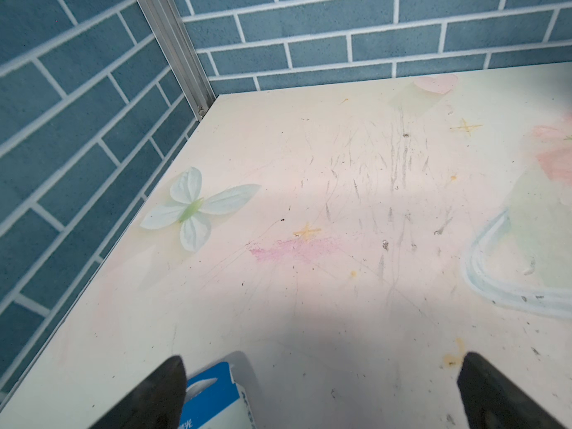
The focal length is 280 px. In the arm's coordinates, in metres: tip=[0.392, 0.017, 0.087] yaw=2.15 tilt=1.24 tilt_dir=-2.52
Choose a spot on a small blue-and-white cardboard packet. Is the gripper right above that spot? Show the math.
Small blue-and-white cardboard packet: pixel (213, 398)
Where the gripper would land: (342, 408)
Error right in the picture: about -0.069 m
Error up in the picture: about 0.004 m
Picture right, in the arm's axes = (cos(yaw), sin(yaw)) = (cos(2.15), sin(2.15)) = (-0.547, 0.837)
Picture up, in the arm's axes = (-sin(yaw), cos(yaw)) = (-0.837, -0.547)
Move = error right * picture right + error up * picture up = -0.069 * (-0.547, 0.837) + 0.004 * (-0.837, -0.547) = (0.034, -0.060) m
New position = tip + move = (0.392, 0.017) + (0.034, -0.060) = (0.426, -0.043) m
Distance to move = sqrt(0.034^2 + (-0.060)^2) = 0.069 m
Lined up (within 0.02 m)? 0.069 >= 0.02, so no
